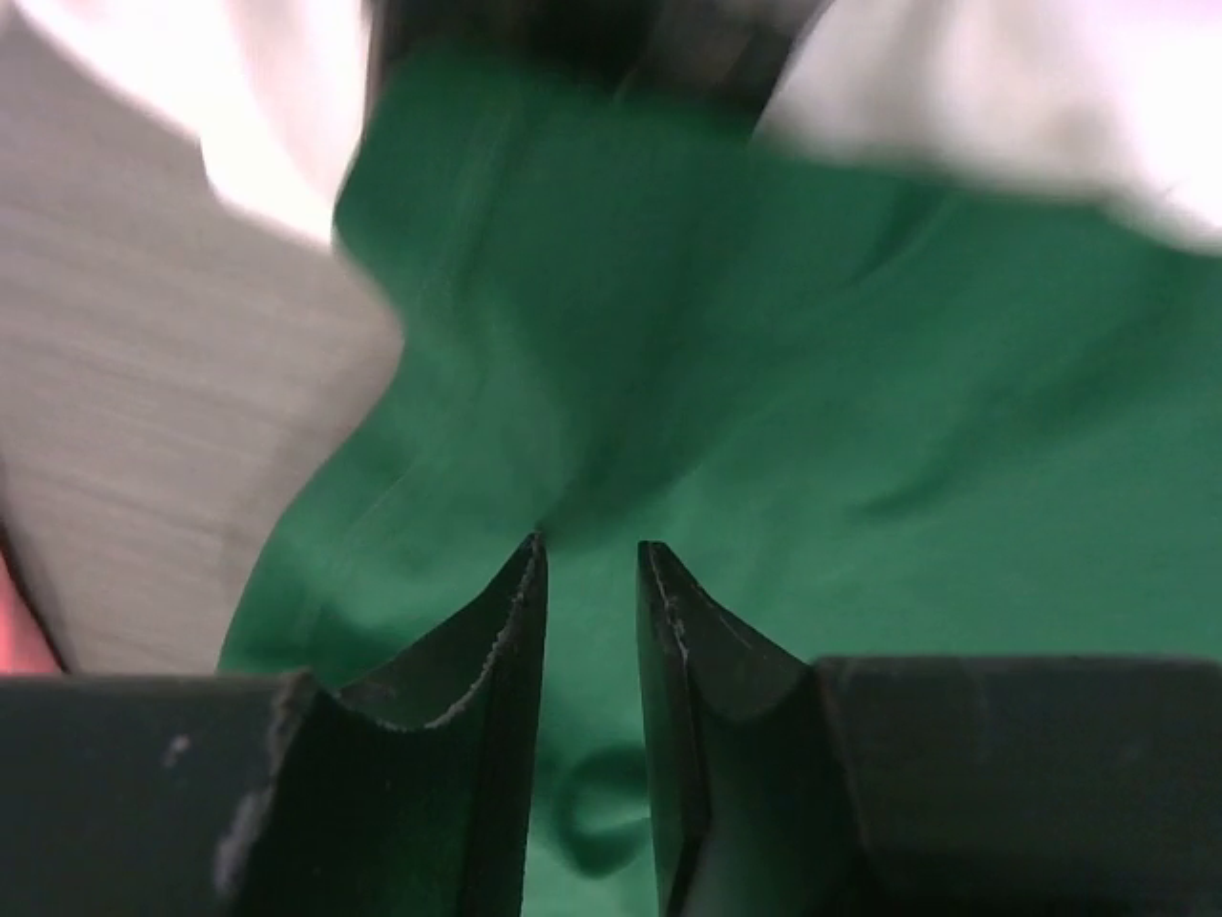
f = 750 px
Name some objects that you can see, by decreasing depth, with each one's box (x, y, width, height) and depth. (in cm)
red cloth: [0, 560, 59, 116]; 24.4 cm
green cloth: [223, 52, 999, 865]; 16.3 cm

